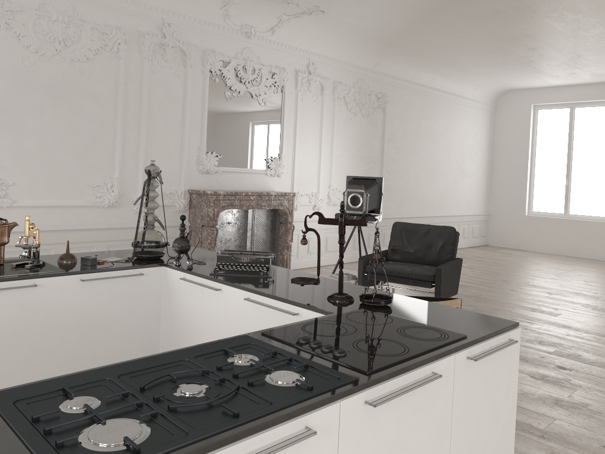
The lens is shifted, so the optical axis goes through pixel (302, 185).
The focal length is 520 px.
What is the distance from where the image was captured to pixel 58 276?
9.44 ft

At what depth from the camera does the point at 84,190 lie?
231 inches

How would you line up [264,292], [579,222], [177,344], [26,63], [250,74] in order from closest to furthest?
1. [264,292]
2. [177,344]
3. [26,63]
4. [250,74]
5. [579,222]

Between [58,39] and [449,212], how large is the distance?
343 inches

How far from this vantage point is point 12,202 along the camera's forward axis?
5.32 meters

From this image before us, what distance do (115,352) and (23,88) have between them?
3493mm

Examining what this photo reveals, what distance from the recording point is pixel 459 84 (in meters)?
11.5

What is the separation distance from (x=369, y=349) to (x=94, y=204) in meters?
4.88

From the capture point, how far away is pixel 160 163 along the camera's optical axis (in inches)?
257

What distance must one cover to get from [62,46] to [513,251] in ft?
33.6

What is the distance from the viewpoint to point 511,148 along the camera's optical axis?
12.7 metres

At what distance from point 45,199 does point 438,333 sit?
4851 mm

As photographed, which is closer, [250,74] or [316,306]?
[316,306]

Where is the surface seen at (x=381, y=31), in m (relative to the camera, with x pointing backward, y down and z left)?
(-8.22, -2.42, -1.24)

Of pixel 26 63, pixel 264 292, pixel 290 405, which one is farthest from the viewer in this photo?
pixel 26 63

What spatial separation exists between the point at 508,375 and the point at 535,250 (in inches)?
433

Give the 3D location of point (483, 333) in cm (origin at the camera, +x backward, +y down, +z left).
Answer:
(-209, 60, -73)

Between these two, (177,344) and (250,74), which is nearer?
(177,344)

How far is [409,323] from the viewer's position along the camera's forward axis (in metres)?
2.17

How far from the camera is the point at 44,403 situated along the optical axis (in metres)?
1.29

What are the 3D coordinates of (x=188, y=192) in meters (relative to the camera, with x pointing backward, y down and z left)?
(-6.84, 0.09, 1.50)

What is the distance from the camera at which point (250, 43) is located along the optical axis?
7.43 meters
